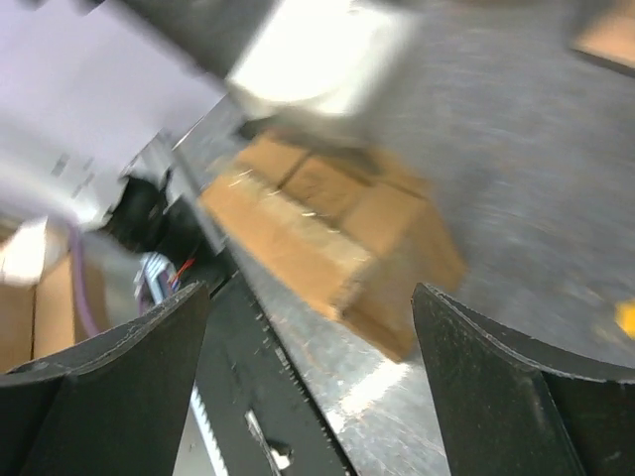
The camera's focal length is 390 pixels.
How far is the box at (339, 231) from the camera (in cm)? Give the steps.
Actual size ≈ 12.4 cm
Opposite edges: (291, 288), (399, 162)
Size in the image = √((399 − 291)² + (288 − 162)²) = 166 px
Distance = focal length × actual size ÷ size in the image = 390 × 12.4 ÷ 166 = 29.1 cm
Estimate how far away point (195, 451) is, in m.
0.429
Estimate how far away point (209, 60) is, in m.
0.191
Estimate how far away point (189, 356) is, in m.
0.126
